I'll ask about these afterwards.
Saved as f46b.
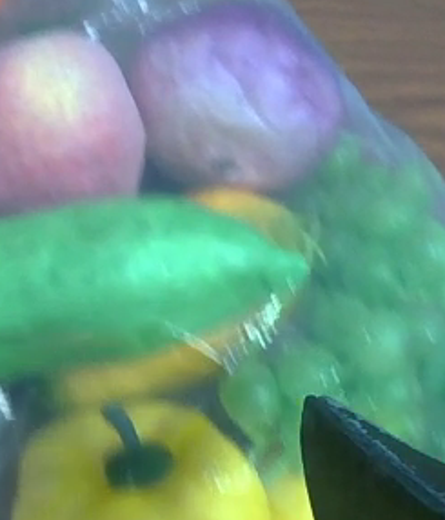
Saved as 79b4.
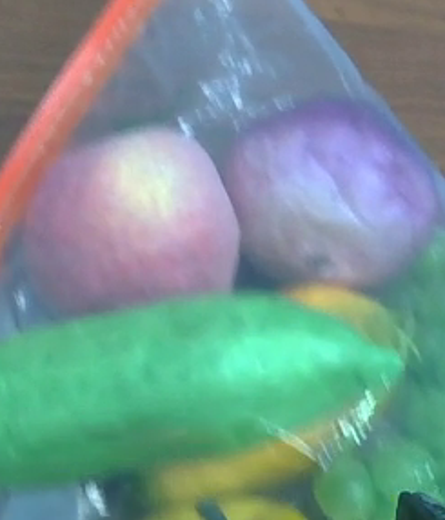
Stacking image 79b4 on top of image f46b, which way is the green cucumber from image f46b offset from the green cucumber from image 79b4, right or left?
left
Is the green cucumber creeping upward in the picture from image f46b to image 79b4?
no
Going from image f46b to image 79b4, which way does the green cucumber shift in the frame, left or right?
right
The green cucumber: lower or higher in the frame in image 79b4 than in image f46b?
lower
